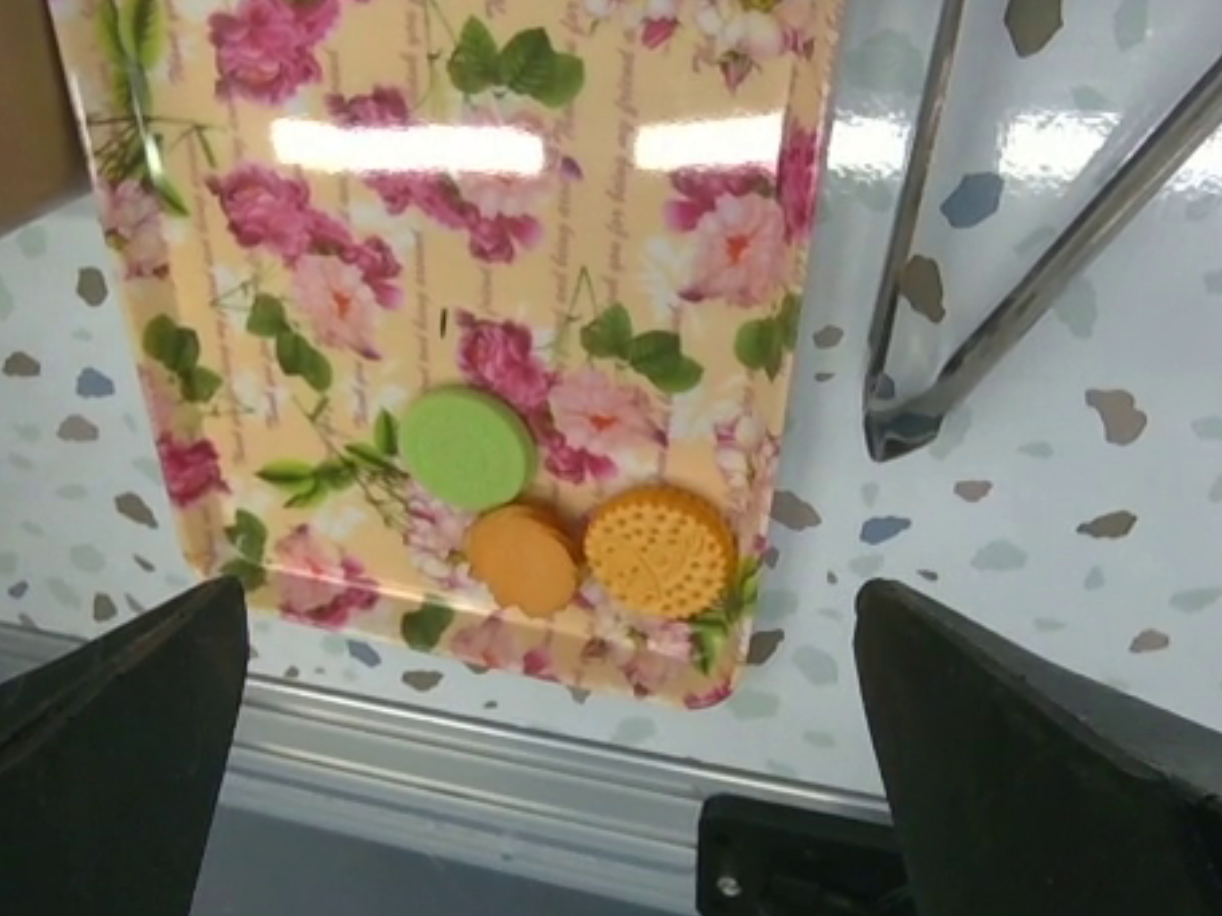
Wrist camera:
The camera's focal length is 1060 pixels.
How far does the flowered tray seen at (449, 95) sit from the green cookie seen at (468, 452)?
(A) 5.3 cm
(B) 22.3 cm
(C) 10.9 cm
(C) 10.9 cm
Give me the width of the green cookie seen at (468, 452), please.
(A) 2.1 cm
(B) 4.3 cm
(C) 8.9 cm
(B) 4.3 cm
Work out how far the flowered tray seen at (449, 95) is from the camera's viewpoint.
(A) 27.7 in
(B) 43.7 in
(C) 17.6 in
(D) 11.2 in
(D) 11.2 in
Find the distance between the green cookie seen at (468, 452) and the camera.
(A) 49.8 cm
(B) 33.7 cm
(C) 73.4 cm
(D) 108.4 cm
(B) 33.7 cm
